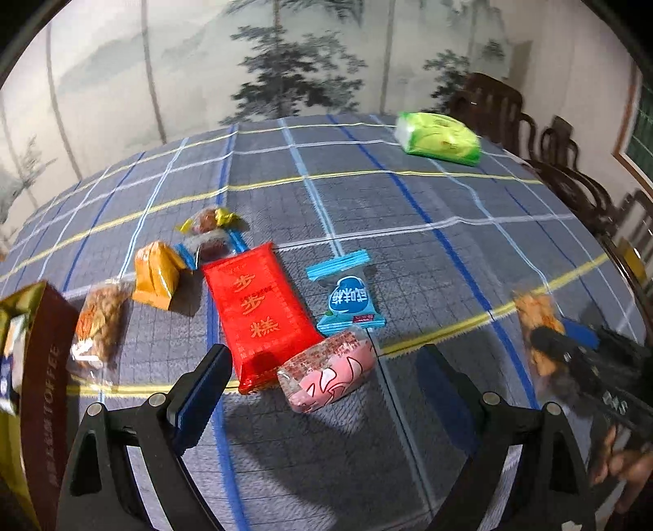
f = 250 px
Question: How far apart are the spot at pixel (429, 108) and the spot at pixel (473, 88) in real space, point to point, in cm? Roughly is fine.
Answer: 29 centimetres

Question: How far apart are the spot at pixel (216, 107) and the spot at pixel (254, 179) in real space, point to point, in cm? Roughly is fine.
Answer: 79 centimetres

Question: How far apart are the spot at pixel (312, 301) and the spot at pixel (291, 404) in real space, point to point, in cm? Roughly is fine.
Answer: 8 centimetres

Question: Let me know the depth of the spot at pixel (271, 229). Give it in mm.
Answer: 222 millimetres

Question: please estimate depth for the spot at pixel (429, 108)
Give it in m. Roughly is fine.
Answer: 1.01 metres

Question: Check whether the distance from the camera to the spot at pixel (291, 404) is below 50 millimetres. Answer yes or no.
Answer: no

